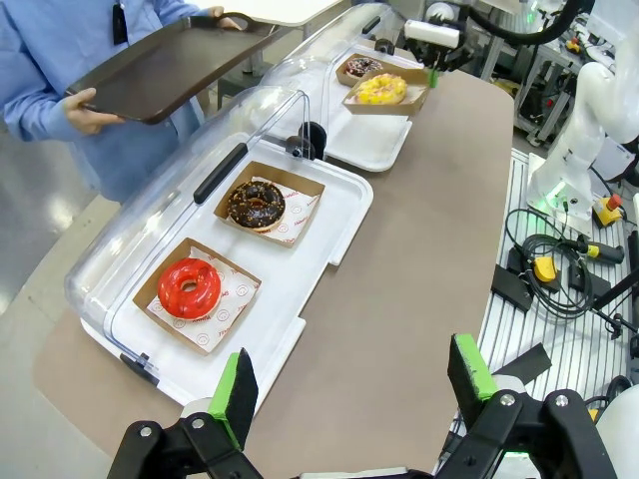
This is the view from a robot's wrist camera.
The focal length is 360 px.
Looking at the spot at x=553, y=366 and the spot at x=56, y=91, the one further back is the spot at x=553, y=366.
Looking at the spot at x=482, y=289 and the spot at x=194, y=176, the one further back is the spot at x=482, y=289.
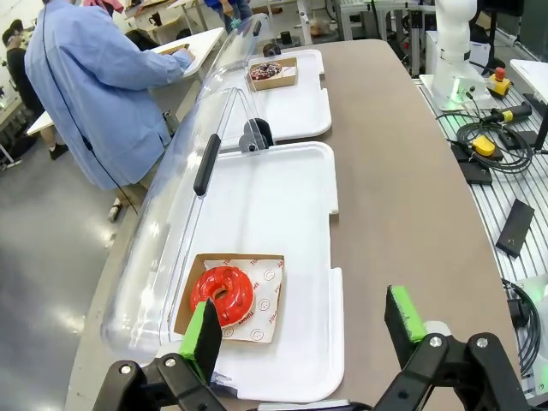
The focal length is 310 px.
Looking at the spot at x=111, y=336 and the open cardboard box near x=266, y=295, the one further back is the open cardboard box near x=266, y=295.
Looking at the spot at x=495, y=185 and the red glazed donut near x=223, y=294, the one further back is the spot at x=495, y=185.
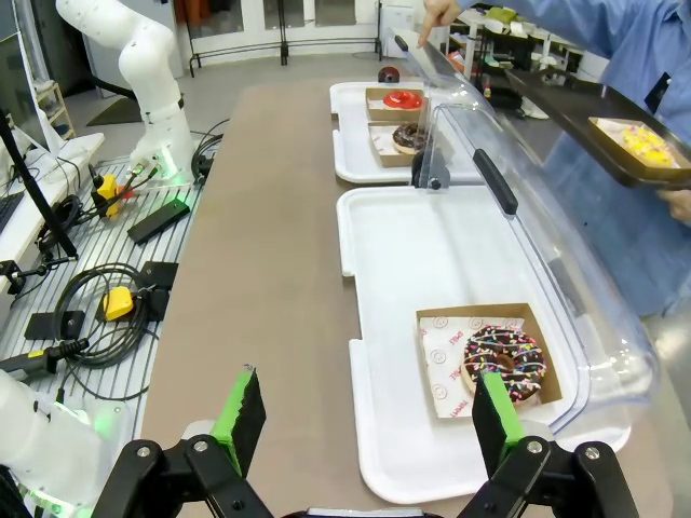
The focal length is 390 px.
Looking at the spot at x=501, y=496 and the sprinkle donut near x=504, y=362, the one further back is the sprinkle donut near x=504, y=362.
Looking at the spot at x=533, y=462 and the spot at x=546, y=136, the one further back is the spot at x=546, y=136.
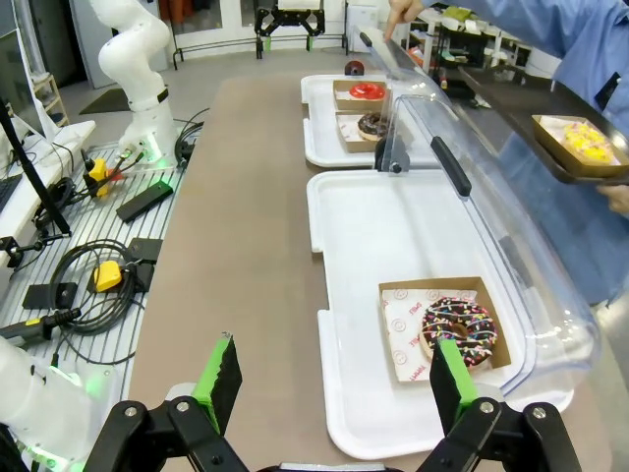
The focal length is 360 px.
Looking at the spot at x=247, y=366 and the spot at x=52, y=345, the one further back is the spot at x=52, y=345.
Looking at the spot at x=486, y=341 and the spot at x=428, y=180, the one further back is the spot at x=428, y=180.
